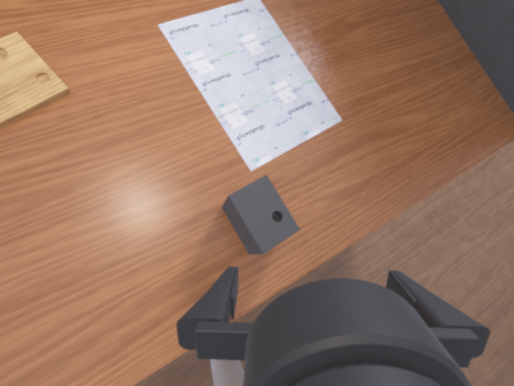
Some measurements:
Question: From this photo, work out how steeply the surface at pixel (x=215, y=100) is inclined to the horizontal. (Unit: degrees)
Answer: 0

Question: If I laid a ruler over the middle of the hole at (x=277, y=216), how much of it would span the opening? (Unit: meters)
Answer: 0.014

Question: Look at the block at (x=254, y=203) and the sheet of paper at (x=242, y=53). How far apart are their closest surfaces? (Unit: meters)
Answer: 0.031

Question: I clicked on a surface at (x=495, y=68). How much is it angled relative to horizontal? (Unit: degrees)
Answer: 90

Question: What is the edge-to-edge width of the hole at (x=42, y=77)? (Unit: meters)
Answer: 0.016

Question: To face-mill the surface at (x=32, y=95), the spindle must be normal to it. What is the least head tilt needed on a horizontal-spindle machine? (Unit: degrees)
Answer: 90

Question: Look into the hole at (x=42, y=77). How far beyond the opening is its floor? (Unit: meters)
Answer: 0.004

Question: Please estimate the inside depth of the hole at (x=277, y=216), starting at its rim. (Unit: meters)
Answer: 0.017

